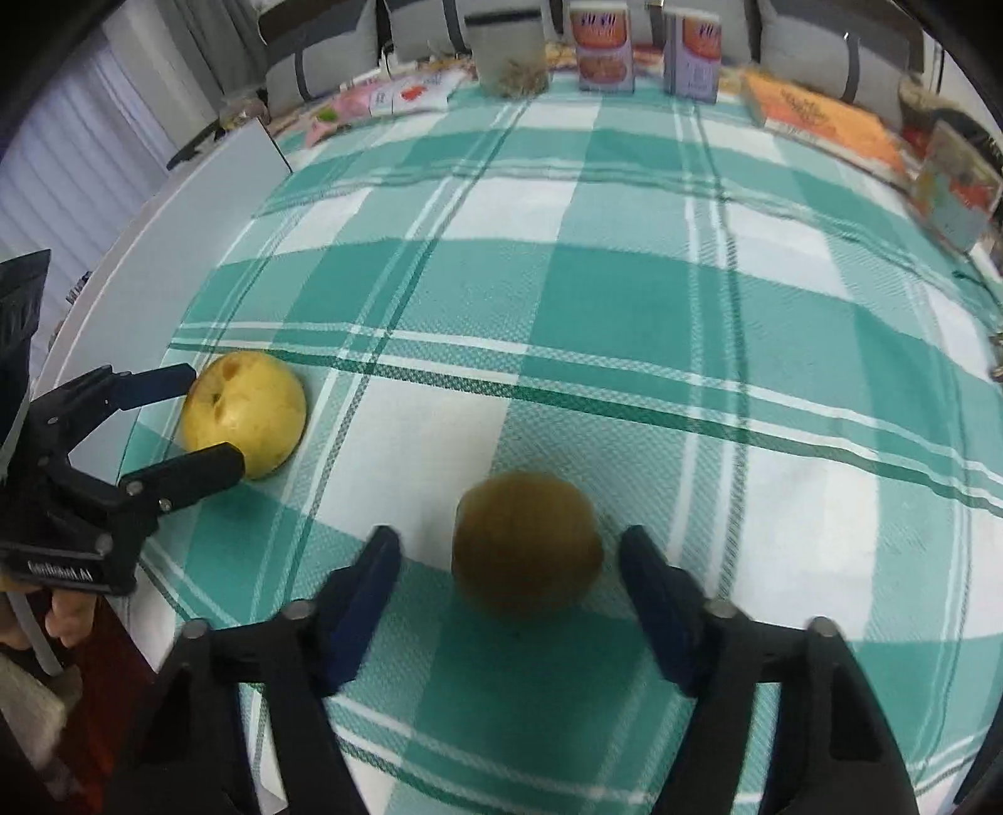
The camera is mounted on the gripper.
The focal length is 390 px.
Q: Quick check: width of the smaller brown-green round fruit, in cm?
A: 4.4 centimetres.
